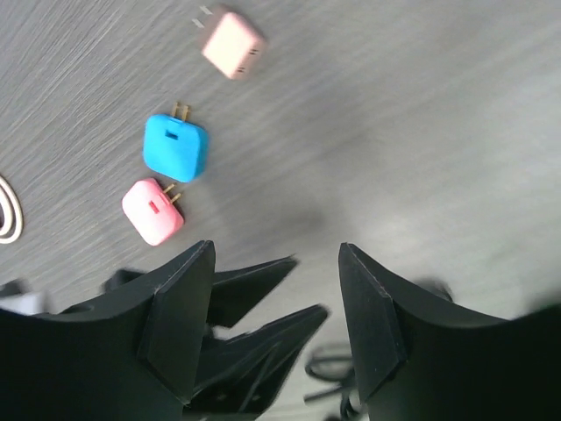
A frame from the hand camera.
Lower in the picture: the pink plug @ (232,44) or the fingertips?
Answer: The fingertips
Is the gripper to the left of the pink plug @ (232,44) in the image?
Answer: No
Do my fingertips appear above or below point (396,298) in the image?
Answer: Above
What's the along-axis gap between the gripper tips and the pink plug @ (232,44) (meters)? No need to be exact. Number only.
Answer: 0.19
